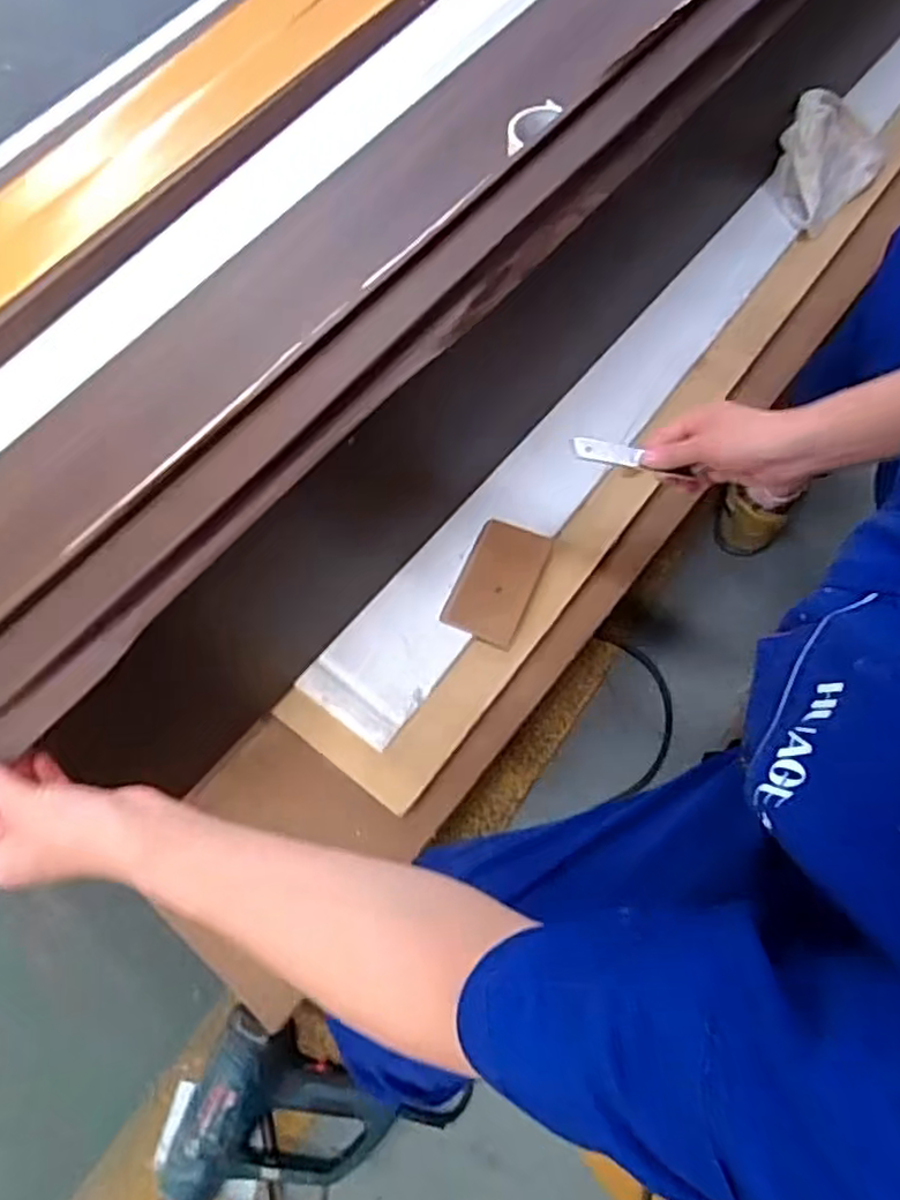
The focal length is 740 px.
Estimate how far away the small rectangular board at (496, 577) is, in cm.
79.6
